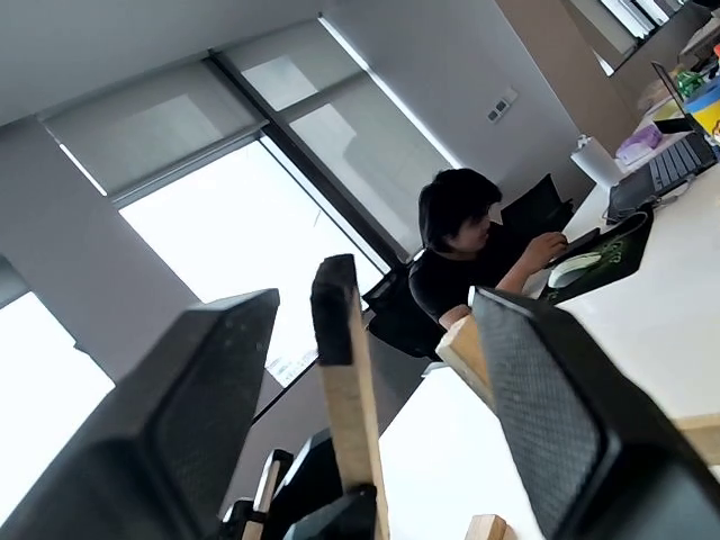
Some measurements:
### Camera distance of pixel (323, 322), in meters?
Close to 0.087 meters.

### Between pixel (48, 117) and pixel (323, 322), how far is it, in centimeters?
It comes to 251.1 centimeters.

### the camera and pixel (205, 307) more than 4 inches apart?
No.

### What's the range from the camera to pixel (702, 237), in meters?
Roughly 0.533 meters from the viewpoint.

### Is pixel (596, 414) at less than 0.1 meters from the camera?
Yes.

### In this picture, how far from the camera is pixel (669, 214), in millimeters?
Maybe 678 millimeters.

